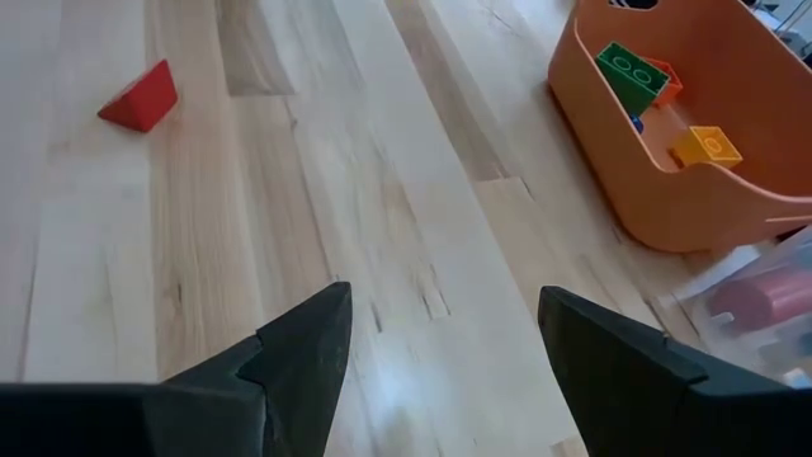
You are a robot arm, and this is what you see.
Taking horizontal pixel position as a number rising toward the right, does the green block near x=636, y=78 score higher than the red block near x=142, y=103?
a. no b. yes
=> b
One person says the red block near x=142, y=103 is left of the green block near x=636, y=78 in the camera view; another says right. Which word did the correct person use: right or left?
a. right b. left
=> b
To reach the yellow block near x=703, y=145 from the image centre, should the gripper move towards or away from the image's left edge?
a. away from b. towards
=> a
